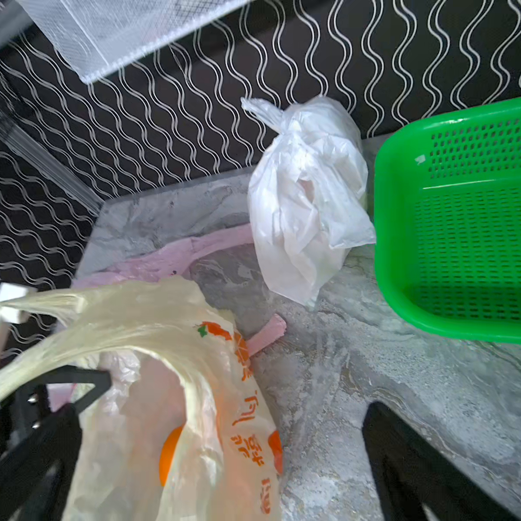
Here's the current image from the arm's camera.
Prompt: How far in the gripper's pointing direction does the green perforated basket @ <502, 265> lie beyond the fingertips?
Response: Looks like 26 cm.

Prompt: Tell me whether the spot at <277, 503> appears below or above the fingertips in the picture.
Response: In the picture, the spot at <277, 503> is below the fingertips.

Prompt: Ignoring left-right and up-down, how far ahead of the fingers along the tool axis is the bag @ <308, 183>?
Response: 29 cm more.

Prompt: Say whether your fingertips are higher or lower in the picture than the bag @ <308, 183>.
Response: In the picture, the fingertips appear lower than the bag @ <308, 183>.

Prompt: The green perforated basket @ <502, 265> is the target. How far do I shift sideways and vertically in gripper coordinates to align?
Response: To line the gripper up with the green perforated basket @ <502, 265> in its own frame, it should move 34 cm to the right and 8 cm down.

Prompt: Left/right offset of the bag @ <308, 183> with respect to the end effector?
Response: For the bag @ <308, 183>: 10 cm to the right.

